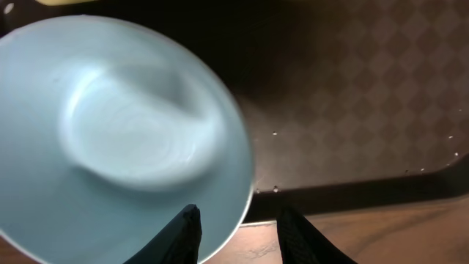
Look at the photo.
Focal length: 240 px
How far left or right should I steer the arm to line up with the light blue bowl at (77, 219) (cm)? 9 to the left
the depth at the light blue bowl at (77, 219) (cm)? 13
